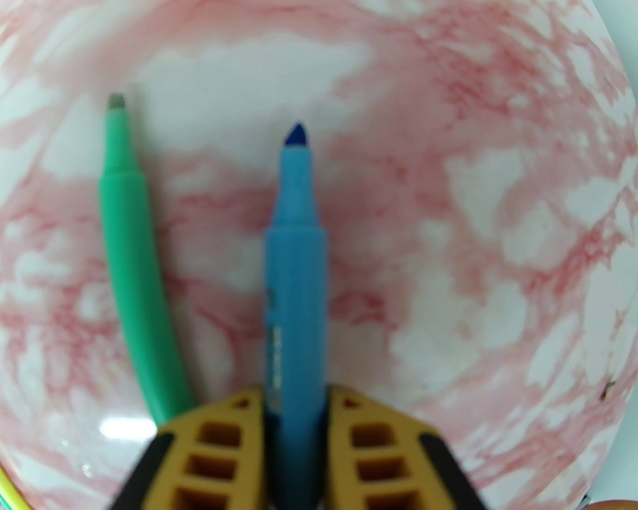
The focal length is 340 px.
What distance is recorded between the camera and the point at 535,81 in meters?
0.097

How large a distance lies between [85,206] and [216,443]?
78 mm

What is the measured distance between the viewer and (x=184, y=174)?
0.294 ft

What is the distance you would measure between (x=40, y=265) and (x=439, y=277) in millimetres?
133

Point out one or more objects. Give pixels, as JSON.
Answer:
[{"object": "blue pen", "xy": [294, 279]}]

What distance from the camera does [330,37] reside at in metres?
0.090

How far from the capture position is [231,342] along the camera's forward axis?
0.307ft

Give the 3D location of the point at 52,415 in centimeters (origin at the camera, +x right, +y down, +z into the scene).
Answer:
(-10.2, 7.2, 9.0)

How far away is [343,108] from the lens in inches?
3.62

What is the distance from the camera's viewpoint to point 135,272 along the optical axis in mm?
78

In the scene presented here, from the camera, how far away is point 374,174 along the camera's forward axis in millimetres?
94

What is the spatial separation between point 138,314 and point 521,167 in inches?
5.22

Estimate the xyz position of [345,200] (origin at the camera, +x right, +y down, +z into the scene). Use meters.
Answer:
(0.013, -0.011, 0.093)

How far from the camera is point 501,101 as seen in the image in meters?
0.096

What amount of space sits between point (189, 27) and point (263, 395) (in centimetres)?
11.3
